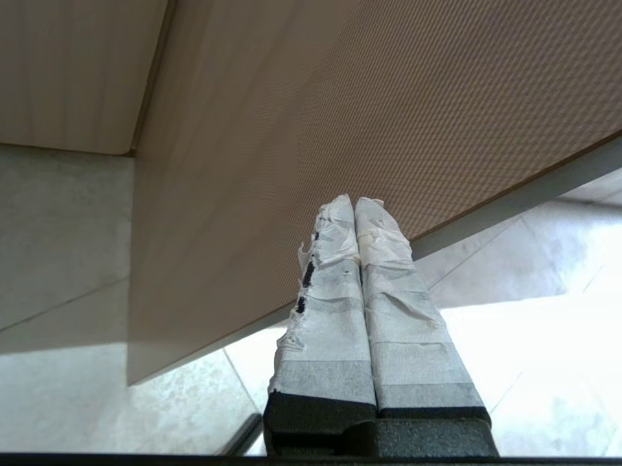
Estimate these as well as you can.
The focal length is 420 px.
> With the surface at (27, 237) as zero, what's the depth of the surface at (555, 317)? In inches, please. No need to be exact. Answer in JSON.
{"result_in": 24}
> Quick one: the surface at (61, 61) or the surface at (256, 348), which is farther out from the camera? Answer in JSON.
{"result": "surface at (256, 348)"}
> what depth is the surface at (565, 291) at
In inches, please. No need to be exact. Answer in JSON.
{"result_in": 54}
